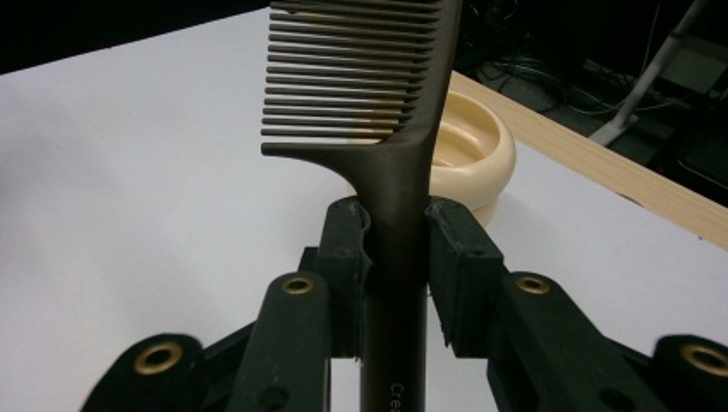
The straight-line distance between the comb seen at x=378, y=95 and the point at x=632, y=121 is 181.0 centimetres.
Of the two, the comb seen at x=378, y=95 and the point at x=430, y=376, the farther is the point at x=430, y=376.
The point at x=579, y=160 lies at roughly 39.3 centimetres from the camera.
